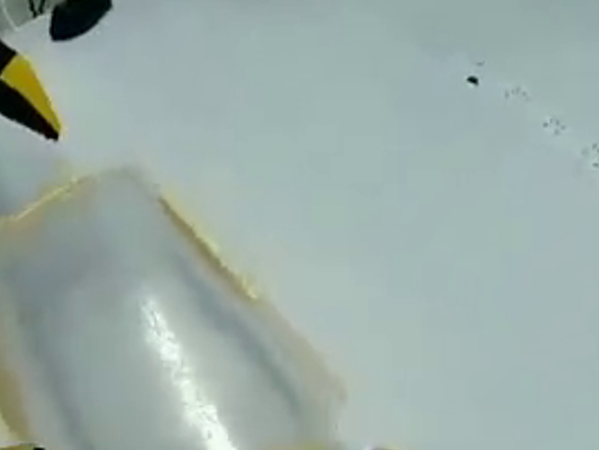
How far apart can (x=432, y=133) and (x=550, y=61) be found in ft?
0.670

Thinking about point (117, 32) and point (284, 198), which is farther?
point (117, 32)

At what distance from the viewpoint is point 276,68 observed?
0.411 meters

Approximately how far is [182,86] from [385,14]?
9.46 inches

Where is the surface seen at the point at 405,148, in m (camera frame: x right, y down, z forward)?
(0.079, -0.055, 0.339)

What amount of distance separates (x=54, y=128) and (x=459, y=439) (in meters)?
0.264

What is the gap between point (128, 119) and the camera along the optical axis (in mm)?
374

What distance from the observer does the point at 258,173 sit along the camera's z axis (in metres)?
0.327

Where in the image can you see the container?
[150,370]

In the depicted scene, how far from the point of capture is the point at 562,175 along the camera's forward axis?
32.1cm

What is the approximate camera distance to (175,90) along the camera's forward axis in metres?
0.397

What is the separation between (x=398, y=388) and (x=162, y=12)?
0.484m

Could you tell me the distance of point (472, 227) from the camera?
29.3 centimetres

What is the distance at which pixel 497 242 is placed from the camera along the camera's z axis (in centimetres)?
28.5

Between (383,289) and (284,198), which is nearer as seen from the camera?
(383,289)

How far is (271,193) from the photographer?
0.315 meters

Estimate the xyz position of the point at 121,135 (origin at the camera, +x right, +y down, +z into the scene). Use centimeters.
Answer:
(-14.4, -7.4, 36.2)

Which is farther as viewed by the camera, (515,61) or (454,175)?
(515,61)
